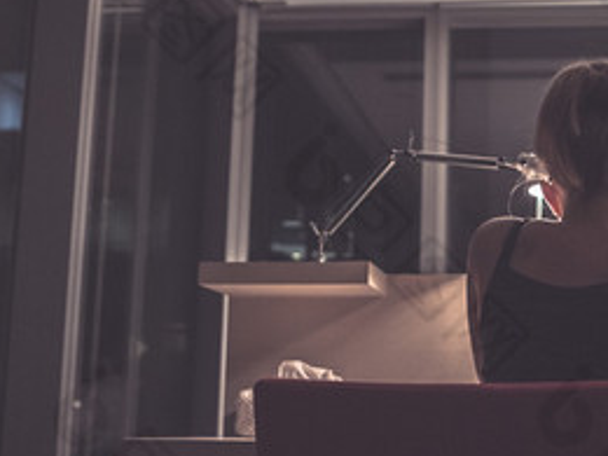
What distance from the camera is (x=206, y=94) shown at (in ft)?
15.6

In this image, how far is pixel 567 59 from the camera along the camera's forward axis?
4.78 metres

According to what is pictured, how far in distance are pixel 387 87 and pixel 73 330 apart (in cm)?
219

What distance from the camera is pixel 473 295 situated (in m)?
1.39

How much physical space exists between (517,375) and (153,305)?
9.69 ft

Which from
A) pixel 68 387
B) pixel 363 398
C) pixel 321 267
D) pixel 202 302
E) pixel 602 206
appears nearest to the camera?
pixel 363 398

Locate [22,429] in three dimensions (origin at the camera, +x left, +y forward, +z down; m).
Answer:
(0.75, 3.08, 0.54)

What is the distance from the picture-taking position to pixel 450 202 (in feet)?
15.2

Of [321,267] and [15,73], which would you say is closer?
[321,267]

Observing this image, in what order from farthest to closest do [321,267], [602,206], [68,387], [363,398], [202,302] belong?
[202,302]
[68,387]
[321,267]
[602,206]
[363,398]

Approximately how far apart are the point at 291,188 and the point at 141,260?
0.96 metres

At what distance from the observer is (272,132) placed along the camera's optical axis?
15.9ft

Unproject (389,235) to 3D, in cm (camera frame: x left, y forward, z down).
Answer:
(-36, 461, 3)

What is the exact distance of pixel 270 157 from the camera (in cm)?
478

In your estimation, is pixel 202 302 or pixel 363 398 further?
pixel 202 302

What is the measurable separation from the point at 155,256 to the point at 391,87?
4.55 ft

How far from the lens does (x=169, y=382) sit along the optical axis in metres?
4.33

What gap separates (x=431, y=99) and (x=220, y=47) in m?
0.92

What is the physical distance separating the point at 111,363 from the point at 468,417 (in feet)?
9.25

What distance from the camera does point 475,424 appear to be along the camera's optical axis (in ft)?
3.21

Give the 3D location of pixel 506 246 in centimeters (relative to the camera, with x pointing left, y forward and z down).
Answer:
(-24, 131, 2)

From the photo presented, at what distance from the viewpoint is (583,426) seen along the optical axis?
946 mm

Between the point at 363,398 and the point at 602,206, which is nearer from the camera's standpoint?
the point at 363,398
